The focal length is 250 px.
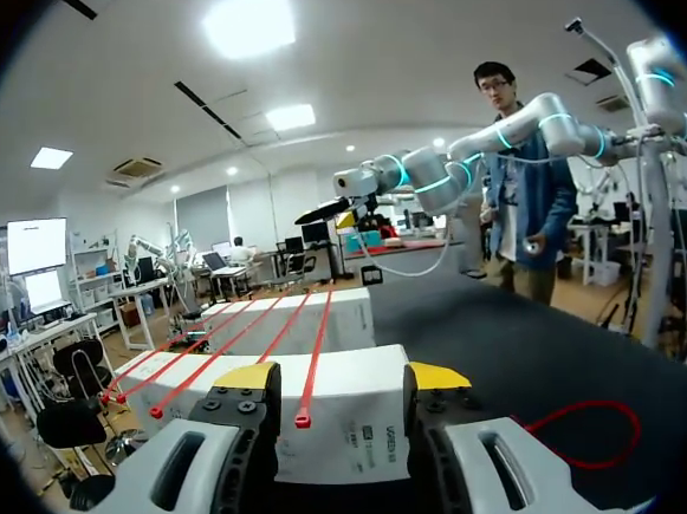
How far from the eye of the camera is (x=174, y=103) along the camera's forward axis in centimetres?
180.0

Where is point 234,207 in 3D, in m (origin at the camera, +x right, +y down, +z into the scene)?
(-2.514, -1.149, 5.336)

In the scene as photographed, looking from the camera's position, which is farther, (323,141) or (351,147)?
(351,147)

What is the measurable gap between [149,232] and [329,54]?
5.24 m

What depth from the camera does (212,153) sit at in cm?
345.5

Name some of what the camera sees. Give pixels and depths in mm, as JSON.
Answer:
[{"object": "block", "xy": [339, 421], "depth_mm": 137}]

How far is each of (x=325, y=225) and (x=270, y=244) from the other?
1.44 m

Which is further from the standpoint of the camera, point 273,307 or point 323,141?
point 323,141

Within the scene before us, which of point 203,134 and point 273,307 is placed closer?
point 273,307

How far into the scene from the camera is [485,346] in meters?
0.33

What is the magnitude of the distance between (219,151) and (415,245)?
11.324 ft

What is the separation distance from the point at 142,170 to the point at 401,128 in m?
4.38

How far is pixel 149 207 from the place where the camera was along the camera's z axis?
176.34 inches

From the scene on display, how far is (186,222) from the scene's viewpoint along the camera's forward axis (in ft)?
17.84

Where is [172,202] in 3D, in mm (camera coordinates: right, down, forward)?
(-4501, -1432, 5352)

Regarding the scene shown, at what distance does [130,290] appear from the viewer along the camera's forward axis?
2137mm

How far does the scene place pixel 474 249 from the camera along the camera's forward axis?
2513mm

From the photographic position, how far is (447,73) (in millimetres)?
2134
